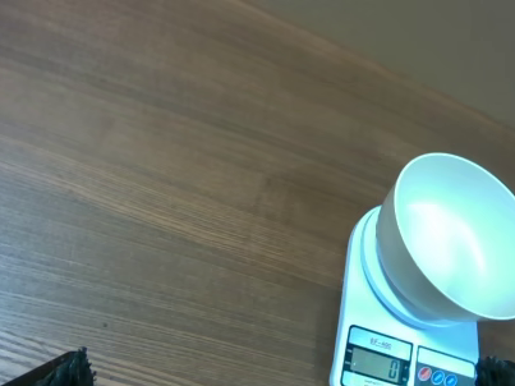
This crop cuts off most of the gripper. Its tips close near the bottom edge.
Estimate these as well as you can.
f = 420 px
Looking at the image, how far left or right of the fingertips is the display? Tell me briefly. Estimate: 7.2 cm to the right.
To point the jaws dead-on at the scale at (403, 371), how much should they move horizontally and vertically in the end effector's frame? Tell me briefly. Move 9.9 cm to the right and 20.9 cm down.
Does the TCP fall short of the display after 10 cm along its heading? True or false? true
